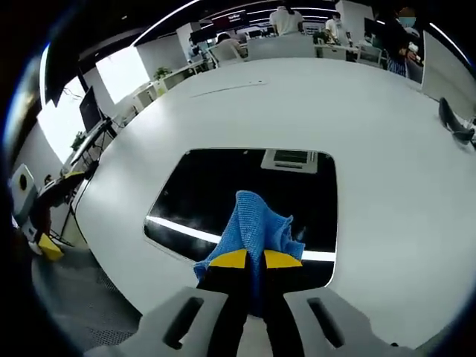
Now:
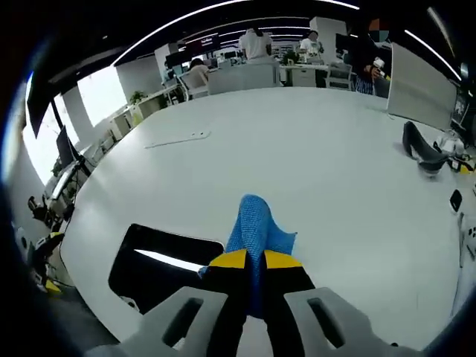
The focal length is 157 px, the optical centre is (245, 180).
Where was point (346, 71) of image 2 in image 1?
[376, 54]
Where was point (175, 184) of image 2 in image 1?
[247, 113]
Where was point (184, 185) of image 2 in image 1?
[259, 114]
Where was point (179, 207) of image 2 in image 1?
[260, 129]
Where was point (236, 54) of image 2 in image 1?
[260, 33]
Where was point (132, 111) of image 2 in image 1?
[156, 86]
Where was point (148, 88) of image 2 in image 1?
[172, 65]
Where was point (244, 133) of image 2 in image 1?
[305, 83]
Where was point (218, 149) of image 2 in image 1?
[285, 91]
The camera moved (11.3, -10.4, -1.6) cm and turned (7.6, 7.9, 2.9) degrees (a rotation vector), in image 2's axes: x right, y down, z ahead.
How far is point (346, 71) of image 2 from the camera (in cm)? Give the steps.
Same point in image 1: (376, 54)
Lens distortion: too large to triangulate
Depth ≈ 177.3 cm
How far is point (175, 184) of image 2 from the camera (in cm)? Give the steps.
Same point in image 1: (247, 113)
Lens distortion: too large to triangulate
Depth ≈ 33.2 cm
